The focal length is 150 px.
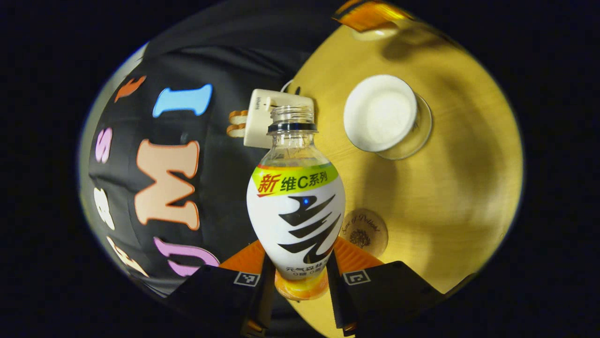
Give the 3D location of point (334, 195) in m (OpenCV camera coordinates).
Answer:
(0.019, 0.015, 0.081)

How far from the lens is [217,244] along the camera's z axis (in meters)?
0.551

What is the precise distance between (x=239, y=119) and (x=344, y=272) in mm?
462

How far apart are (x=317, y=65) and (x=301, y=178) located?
56.3 centimetres

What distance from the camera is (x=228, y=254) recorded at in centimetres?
57.2

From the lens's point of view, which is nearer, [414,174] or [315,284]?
[315,284]

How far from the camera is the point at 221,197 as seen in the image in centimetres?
58.4

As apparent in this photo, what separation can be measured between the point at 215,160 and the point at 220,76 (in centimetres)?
47.9

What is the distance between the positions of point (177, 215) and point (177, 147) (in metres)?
0.340

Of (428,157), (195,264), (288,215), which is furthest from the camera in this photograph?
(195,264)

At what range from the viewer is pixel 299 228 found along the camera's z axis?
74 mm

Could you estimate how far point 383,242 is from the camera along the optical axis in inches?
7.33

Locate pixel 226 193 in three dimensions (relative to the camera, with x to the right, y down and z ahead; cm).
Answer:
(-32.4, 10.7, 59.6)

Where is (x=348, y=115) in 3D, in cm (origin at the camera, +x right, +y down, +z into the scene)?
(7.6, -10.1, 21.1)

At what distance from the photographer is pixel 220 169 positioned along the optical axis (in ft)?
1.920

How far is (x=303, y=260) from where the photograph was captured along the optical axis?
0.082 meters

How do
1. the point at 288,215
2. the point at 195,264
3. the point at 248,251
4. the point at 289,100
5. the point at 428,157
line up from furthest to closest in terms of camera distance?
the point at 195,264 > the point at 289,100 > the point at 428,157 > the point at 248,251 > the point at 288,215

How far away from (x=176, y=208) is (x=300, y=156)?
0.694 m

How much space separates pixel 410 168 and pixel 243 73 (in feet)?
2.637

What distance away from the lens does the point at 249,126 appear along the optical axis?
0.384 m

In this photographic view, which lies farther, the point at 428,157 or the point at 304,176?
the point at 428,157

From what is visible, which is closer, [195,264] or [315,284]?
[315,284]

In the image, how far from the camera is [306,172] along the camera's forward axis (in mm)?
76
